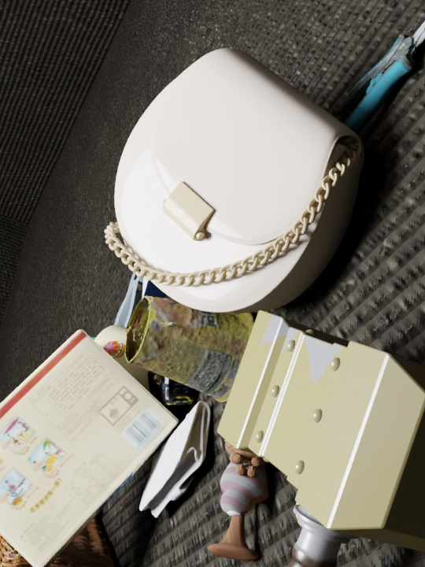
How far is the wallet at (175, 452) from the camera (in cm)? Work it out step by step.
Endpoints: (205, 402), (142, 511)
Real size ≈ 13.1 cm
Apparent size = √((205 − 142)² + (511 − 402)²) = 126 px
Focal length ≈ 720 px
Distance = focal length × real size / apparent size = 720 × 13.1 / 126 = 74.9 cm
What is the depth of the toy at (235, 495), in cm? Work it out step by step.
Endpoints: (250, 452), (232, 559)
Real size ≈ 8.9 cm
Apparent size = √((250 − 232)² + (559 − 452)²) = 109 px
Distance = focal length × real size / apparent size = 720 × 8.9 / 109 = 58.8 cm
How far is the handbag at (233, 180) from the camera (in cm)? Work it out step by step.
Endpoints: (297, 90), (161, 292)
Real size ≈ 21.7 cm
Apparent size = √((297 − 161)² + (292 − 90)²) = 244 px
Distance = focal length × real size / apparent size = 720 × 21.7 / 244 = 64.0 cm
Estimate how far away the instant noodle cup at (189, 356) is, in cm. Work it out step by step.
Endpoints: (129, 319), (241, 358)
Real size ≈ 11.8 cm
Apparent size = √((241 − 129)² + (358 − 319)²) = 119 px
Distance = focal length × real size / apparent size = 720 × 11.8 / 119 = 71.4 cm
